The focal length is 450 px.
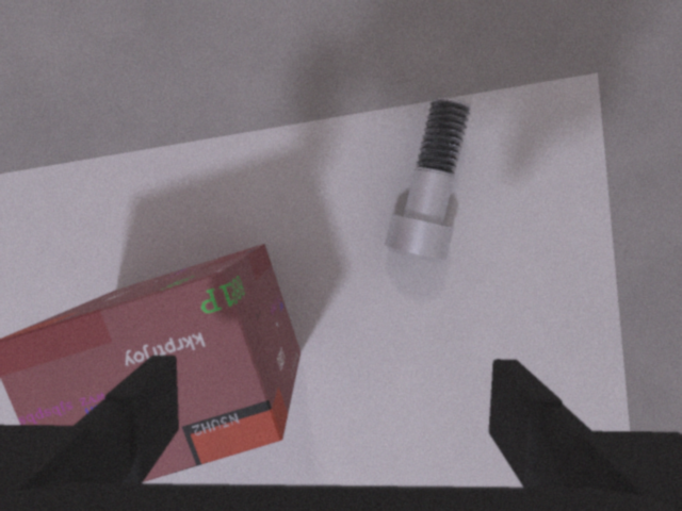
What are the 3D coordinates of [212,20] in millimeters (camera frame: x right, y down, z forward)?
(-64, -116, 223)

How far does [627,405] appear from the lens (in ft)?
0.828

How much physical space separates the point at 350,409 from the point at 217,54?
199mm

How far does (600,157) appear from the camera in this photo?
9.24 inches

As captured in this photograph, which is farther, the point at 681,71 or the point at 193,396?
the point at 681,71

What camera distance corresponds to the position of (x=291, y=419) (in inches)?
9.84

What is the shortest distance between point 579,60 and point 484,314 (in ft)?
0.456

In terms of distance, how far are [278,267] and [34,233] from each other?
128 millimetres

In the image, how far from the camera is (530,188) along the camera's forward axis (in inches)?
9.30

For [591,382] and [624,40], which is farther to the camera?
[591,382]

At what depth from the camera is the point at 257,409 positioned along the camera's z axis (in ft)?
0.502

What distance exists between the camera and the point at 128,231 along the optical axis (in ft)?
0.772

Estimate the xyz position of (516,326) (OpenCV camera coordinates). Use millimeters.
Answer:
(95, 39, 245)

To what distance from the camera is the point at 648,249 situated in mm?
242

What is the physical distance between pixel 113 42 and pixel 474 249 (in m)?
0.211

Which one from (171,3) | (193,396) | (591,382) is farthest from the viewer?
(591,382)

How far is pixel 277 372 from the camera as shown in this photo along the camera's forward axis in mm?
178
